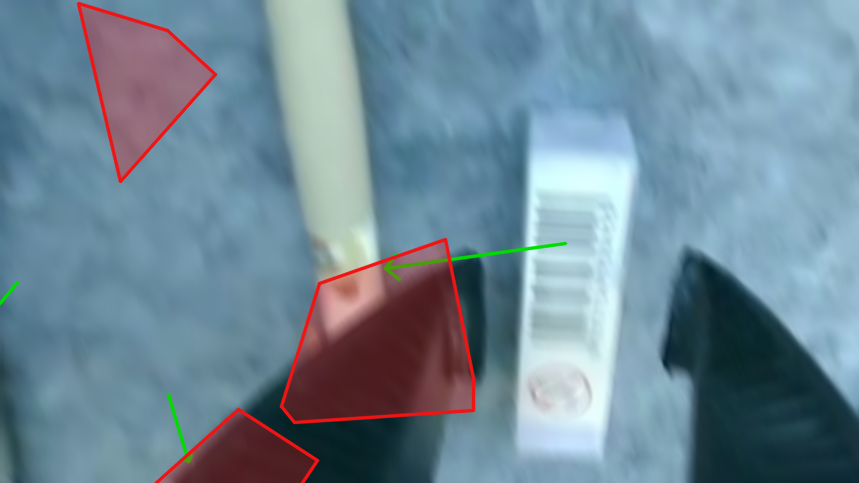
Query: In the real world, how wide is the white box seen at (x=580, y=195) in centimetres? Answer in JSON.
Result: {"result_cm": 1.5}
